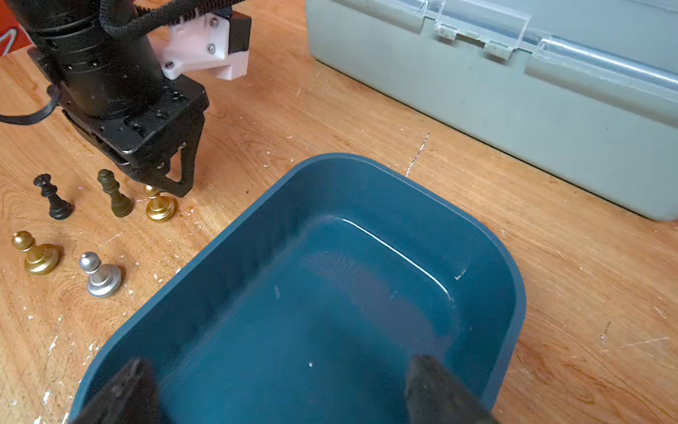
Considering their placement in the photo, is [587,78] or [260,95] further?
[260,95]

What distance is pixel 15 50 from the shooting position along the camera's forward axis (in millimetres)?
462

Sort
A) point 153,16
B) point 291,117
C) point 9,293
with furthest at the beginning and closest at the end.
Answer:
point 291,117 → point 9,293 → point 153,16

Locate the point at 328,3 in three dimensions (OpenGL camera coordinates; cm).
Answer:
(-1.3, 22.2, -37.9)

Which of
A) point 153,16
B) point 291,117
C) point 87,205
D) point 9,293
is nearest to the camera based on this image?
point 153,16

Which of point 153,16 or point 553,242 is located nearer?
point 153,16

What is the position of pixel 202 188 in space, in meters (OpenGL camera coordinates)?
(-0.135, 0.022, -0.322)

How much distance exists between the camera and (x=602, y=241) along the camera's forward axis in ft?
1.110

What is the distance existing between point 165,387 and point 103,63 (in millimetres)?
192

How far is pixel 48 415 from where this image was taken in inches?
8.10

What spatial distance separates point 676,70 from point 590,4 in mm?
71

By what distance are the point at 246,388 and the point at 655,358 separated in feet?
0.915

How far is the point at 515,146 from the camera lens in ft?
1.222

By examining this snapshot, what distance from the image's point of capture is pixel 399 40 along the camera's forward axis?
359 mm

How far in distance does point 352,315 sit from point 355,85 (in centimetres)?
28.0

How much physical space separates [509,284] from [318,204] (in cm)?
14.8

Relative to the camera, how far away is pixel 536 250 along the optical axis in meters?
0.326

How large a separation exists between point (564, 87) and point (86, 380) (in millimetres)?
377

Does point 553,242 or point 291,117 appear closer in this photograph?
point 553,242

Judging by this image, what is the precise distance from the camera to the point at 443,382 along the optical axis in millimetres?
91

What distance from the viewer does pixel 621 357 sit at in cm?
28.3

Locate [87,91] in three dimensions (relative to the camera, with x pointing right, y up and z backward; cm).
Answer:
(-14.0, 6.2, -16.7)

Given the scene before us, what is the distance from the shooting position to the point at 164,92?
19.9 centimetres
